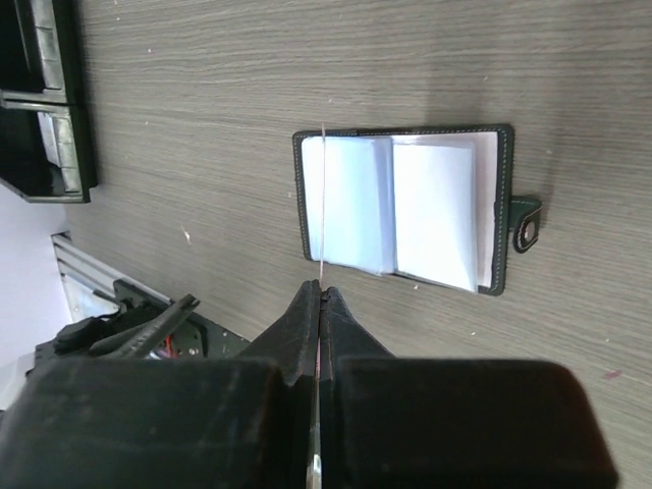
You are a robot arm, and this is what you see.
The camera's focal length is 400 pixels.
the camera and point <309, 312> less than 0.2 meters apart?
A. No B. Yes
B
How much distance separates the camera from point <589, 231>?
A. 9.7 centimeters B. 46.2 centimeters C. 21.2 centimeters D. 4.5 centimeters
C
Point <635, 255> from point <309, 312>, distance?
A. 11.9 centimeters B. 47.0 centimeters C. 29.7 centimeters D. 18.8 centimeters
D
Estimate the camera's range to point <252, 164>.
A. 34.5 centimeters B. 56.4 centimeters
A
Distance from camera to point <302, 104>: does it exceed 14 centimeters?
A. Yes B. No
A
